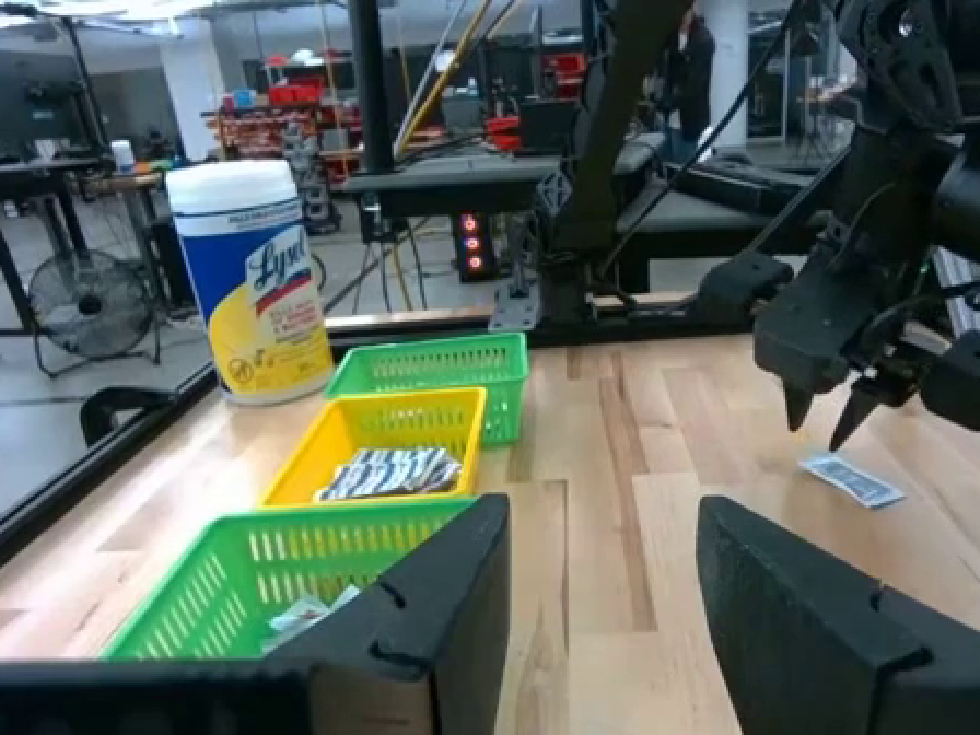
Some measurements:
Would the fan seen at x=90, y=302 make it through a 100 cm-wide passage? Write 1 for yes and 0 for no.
1
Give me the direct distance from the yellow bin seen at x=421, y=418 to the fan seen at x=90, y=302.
About 360.1 cm.
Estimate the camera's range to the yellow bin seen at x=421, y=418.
About 56.7 cm.
